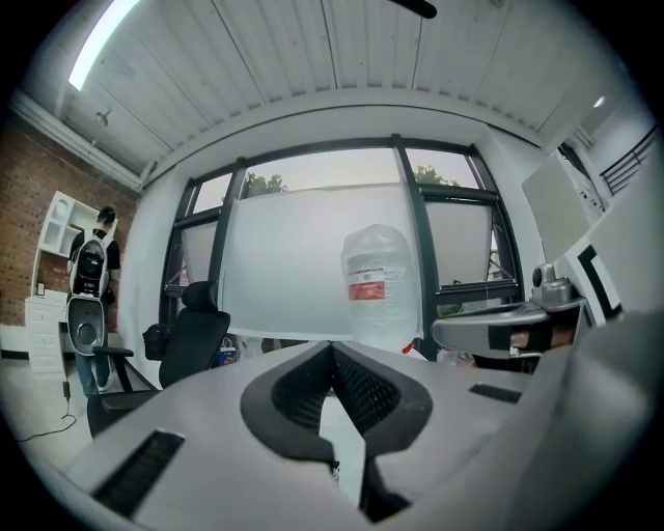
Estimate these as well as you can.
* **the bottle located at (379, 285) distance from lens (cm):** 48
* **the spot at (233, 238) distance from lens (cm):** 133
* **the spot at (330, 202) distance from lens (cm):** 125
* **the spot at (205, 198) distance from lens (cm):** 158
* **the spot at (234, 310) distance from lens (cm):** 121
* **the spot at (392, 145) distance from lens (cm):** 127
